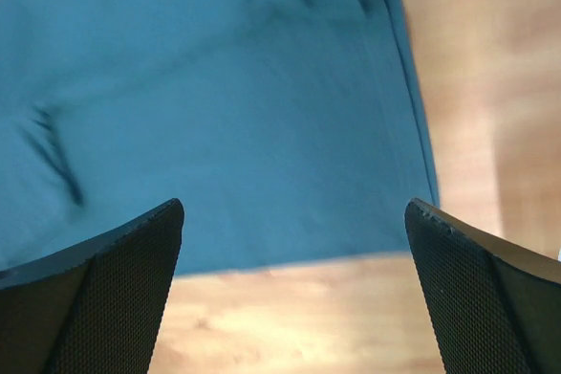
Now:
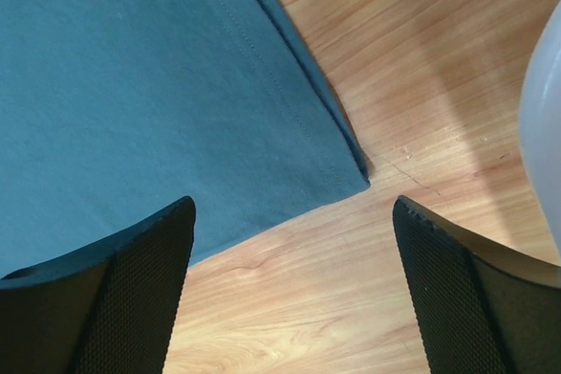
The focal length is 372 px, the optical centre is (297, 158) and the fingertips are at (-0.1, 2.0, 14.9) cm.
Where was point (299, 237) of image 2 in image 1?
[371, 272]
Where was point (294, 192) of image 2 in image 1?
[385, 239]
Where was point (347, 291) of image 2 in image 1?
[390, 322]
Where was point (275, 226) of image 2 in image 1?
[360, 257]
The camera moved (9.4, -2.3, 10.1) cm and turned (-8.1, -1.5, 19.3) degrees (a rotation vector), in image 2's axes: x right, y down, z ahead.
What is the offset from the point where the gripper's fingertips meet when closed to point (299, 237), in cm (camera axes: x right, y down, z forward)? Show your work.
In image 1: (371, 272)
Lens distortion: small
Without the rotation = (371, 272) rotated by (8.1, 1.5, -19.3) degrees = (403, 187)
Parallax in x = 403 - 299 = 104 px
Pixels from centre = 403 - 297 = 106 px
Depth = (focal length * move right - pixels from centre * move ahead) / parallax = (372 * 9.4 - 106 * 10.1) / 104 = (3496.8 - 1070.6) / 104 = 2426.2 / 104 = 23.3 cm
Right of the camera = (x - centre x) * depth / focal length = (299 - 297) * 23.3 / 372 = 0.1 cm
Down from the camera = (y - centre y) * depth / focal length = (237 - 158) * 23.3 / 372 = 4.9 cm
Offset = (right, down, depth) - fingertips = (0.1, 4.9, 23.3) - (-0.1, 2.0, 14.9) = (0.2, 2.9, 8.4) cm
Between the fingers? no
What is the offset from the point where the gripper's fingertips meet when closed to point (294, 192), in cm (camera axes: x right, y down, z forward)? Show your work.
In image 1: (385, 239)
Lens distortion: small
Without the rotation = (385, 239) rotated by (8.1, 1.5, -19.3) degrees = (407, 152)
Parallax in x = 407 - 294 = 113 px
Pixels from centre = 407 - 297 = 110 px
Depth = (focal length * move right - pixels from centre * move ahead) / parallax = (372 * 9.4 - 110 * 10.1) / 113 = (3496.8 - 1111) / 113 = 2385.8 / 113 = 21.1 cm
Right of the camera = (x - centre x) * depth / focal length = (294 - 297) * 21.1 / 372 = -0.2 cm
Down from the camera = (y - centre y) * depth / focal length = (192 - 158) * 21.1 / 372 = 1.9 cm
Offset = (right, down, depth) - fingertips = (-0.2, 1.9, 21.1) - (-0.1, 2.0, 14.9) = (-0.1, -0.1, 6.2) cm
Between the fingers? no
